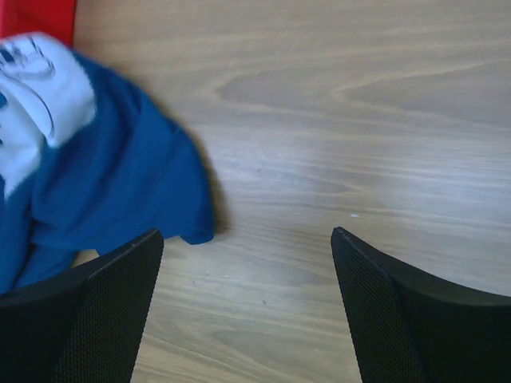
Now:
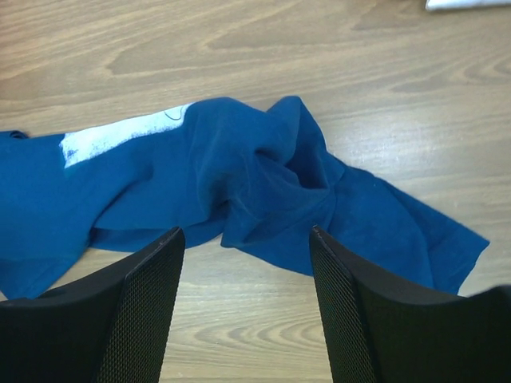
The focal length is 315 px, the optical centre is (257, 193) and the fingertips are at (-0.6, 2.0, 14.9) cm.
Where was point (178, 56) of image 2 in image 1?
[303, 97]
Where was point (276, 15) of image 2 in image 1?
[445, 75]
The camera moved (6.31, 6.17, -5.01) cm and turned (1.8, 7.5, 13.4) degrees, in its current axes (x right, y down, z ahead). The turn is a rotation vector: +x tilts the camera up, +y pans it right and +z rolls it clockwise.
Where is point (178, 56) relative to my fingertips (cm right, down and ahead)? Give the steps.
In image 1: (303, 97)
Lens distortion: small
With the camera's turn undone = (303, 97) rotated by (-1.8, -7.5, -13.4) degrees = (240, 105)
Shift in x = 240 - 178 = 62 px
Pixels from centre = 240 - 257 = -17 px
Depth = (focal length * move right - pixels from centre * move ahead) / shift = (315 * 6.31 - (-17) * (-5.01)) / 62 = (1987.65 - 85.17) / 62 = 1902.48 / 62 = 30.7 cm
Right of the camera ~ -7.8 cm
Down from the camera ~ -13.5 cm
Offset = (right, down, depth) - fingertips = (-7.8, -13.5, 30.7) - (-0.6, 2.0, 14.9) = (-7.2, -15.5, 15.8) cm
Would closing now pinch that exact spot? no
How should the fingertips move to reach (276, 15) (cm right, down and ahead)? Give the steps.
In image 1: (445, 75)
Lens distortion: small
With the camera's turn undone = (445, 75) rotated by (-1.8, -7.5, -13.4) degrees = (363, 60)
Shift in x = 363 - 276 = 87 px
Pixels from centre = 363 - 257 = 106 px
Depth = (focal length * move right - pixels from centre * move ahead) / shift = (315 * 6.31 - 106 * (-5.01)) / 87 = (1987.65 - (-531.06)) / 87 = 2518.71 / 87 = 29.0 cm
Right of the camera ~ 1.8 cm
Down from the camera ~ -16.6 cm
Offset = (right, down, depth) - fingertips = (1.8, -16.6, 29.0) - (-0.6, 2.0, 14.9) = (2.4, -18.6, 14.1) cm
Would closing now pinch that exact spot? no
